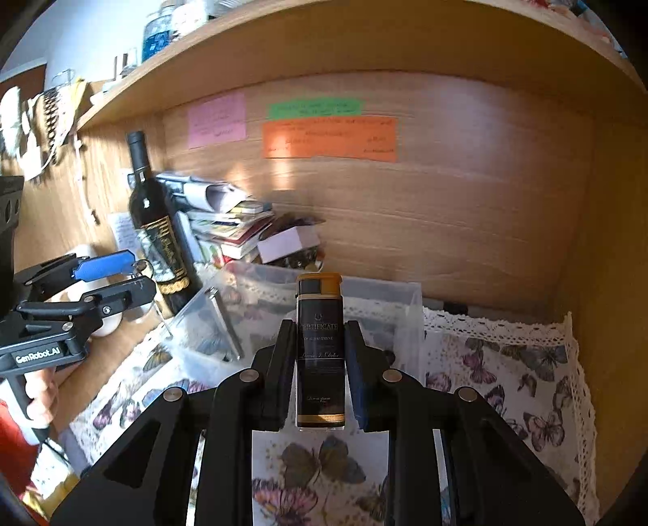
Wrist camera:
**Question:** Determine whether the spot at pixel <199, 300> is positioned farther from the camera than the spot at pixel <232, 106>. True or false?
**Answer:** False.

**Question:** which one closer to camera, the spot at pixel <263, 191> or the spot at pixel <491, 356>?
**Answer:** The spot at pixel <491, 356>.

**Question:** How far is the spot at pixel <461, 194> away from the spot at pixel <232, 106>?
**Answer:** Around 37.9 cm.

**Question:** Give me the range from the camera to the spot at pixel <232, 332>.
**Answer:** Around 25.7 cm.

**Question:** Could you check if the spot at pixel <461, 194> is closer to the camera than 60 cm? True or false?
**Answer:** True.

